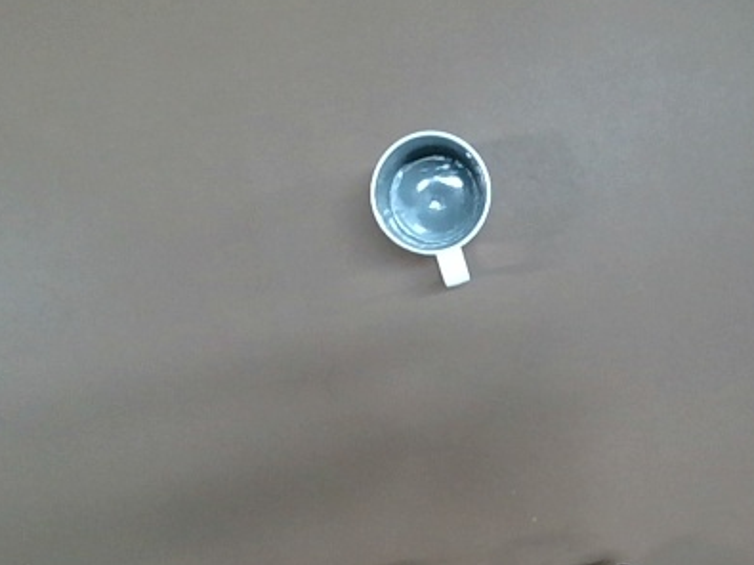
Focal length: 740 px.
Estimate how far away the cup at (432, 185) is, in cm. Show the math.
Real span ≈ 9.2 cm
Edge pixels: (413, 250), (448, 133)
Apparent span = √((448 − 413)² + (250 − 133)²) = 122 px
Distance from the camera = focal length × real span ÷ apparent span = 740 × 9.2 ÷ 122 = 55.8 cm
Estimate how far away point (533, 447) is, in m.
0.626
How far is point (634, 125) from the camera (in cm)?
58.3
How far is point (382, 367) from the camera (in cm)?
61.8
